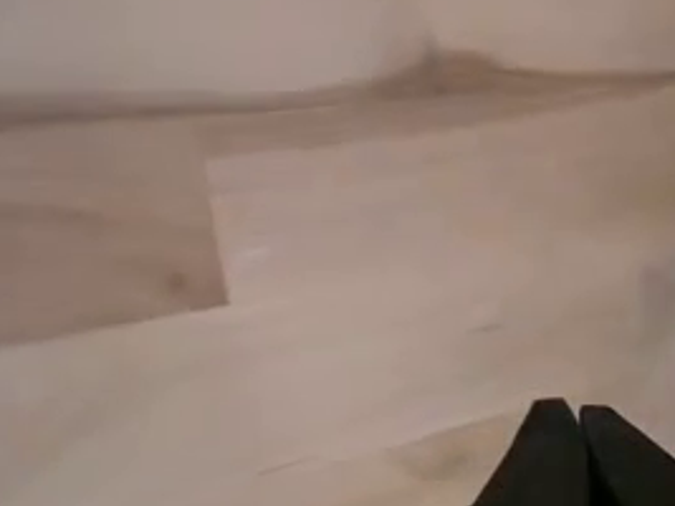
point (522, 21) observed depth: 23 cm.
sensor-to-point (570, 504) distance: 7 cm.
depth of point (31, 431): 19 cm.
